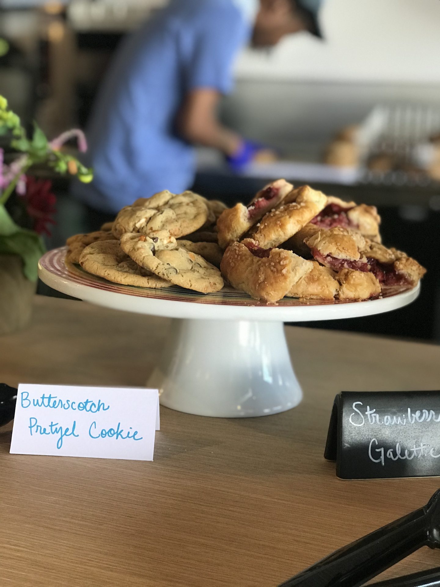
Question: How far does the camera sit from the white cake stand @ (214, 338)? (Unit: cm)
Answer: 80.2 centimetres

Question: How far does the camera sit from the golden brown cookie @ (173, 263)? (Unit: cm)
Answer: 73.6 centimetres

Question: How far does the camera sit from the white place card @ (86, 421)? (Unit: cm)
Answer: 71.8 centimetres

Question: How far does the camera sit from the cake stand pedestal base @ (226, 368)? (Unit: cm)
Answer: 80.1 centimetres

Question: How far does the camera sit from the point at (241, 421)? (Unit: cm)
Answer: 79.6 centimetres

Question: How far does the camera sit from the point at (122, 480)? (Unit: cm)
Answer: 69.6 centimetres

